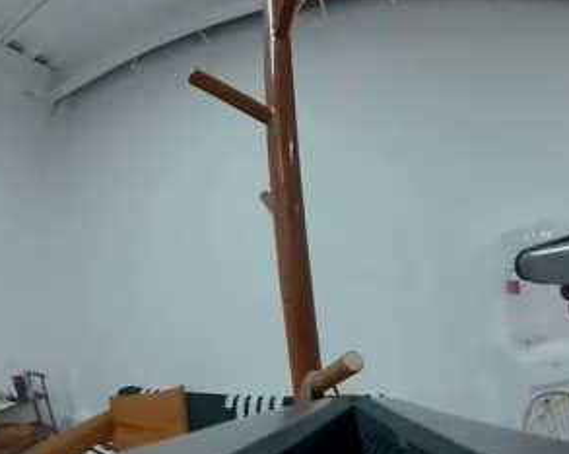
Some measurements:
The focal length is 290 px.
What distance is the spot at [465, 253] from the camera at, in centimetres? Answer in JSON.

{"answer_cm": 108.2}

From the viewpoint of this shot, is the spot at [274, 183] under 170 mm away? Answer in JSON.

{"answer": false}

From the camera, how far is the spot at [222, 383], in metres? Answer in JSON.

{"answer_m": 1.359}

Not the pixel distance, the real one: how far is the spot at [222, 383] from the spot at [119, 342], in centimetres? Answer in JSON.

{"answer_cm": 71.2}

